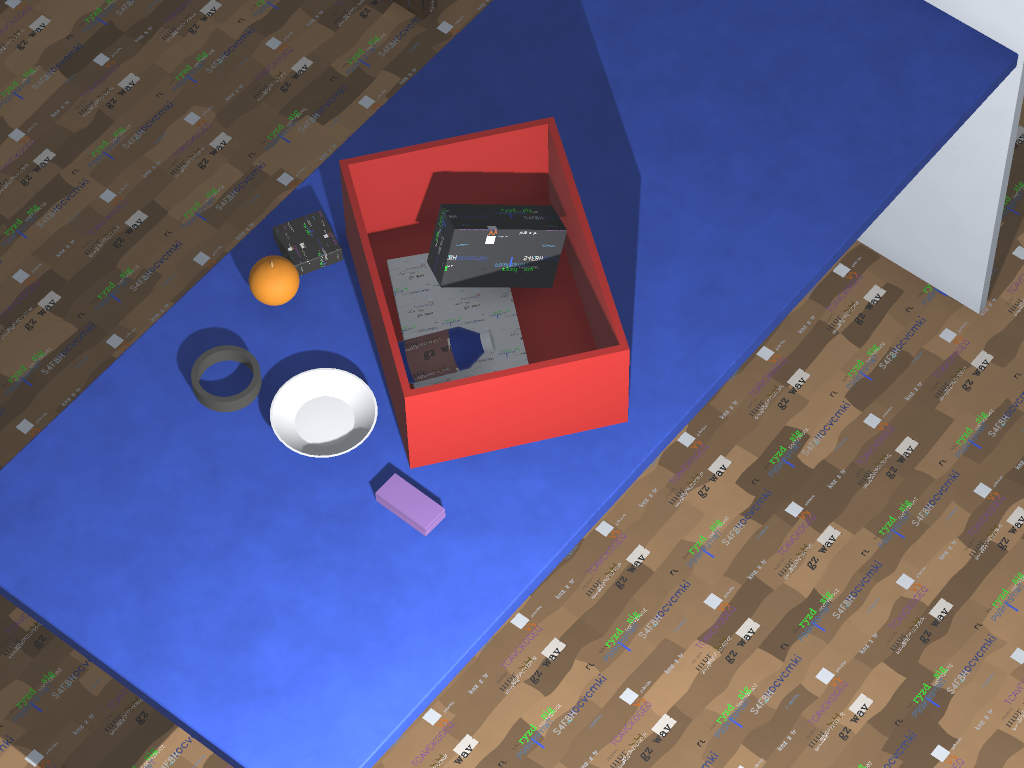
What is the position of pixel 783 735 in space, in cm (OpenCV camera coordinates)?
(40.3, 52.1, 480.3)

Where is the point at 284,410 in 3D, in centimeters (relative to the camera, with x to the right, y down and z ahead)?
(-30.6, 3.6, 435.3)

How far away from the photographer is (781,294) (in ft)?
14.642

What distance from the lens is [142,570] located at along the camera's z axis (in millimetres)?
4232

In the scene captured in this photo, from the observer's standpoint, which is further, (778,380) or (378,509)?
(778,380)

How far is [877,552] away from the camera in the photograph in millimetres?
4977

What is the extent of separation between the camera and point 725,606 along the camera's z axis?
4.928 metres

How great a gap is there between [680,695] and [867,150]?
2.857 ft

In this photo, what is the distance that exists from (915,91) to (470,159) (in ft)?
2.240

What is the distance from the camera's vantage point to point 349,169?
4.396 meters

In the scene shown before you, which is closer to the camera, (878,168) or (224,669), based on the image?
(224,669)

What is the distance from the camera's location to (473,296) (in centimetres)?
444.9

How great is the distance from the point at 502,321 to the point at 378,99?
1161mm

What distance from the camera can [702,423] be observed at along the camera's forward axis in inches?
201.38

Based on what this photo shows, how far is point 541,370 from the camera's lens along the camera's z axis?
4.199 metres

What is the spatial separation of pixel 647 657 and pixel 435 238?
834 mm

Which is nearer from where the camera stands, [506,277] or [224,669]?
[224,669]

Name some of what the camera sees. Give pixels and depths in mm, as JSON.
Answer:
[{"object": "block", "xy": [410, 504], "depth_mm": 4258}]
